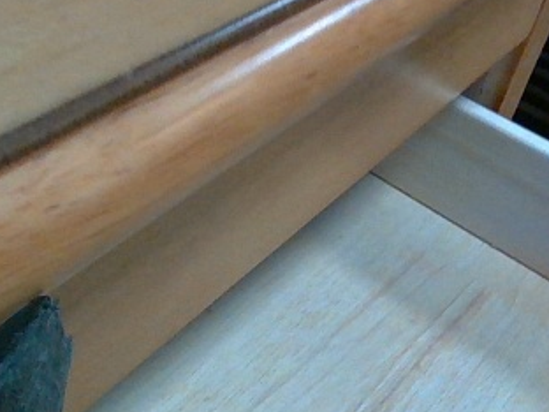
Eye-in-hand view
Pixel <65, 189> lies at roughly 10.6 cm from the camera.
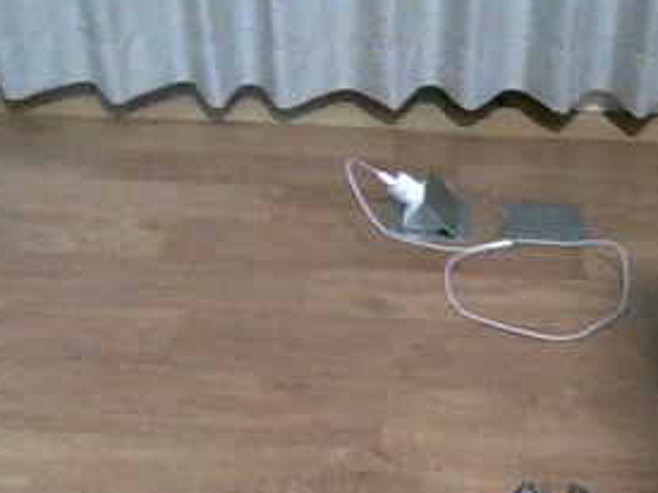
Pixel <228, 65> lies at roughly 170.7 cm from the camera.
